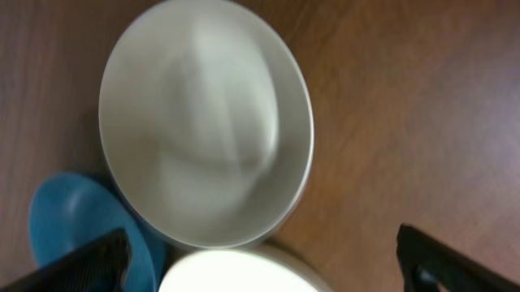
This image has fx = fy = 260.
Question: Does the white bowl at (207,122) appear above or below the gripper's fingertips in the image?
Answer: above

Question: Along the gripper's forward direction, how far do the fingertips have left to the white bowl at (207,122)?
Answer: about 6.7 inches

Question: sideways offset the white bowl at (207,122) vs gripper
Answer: 2.0 inches left

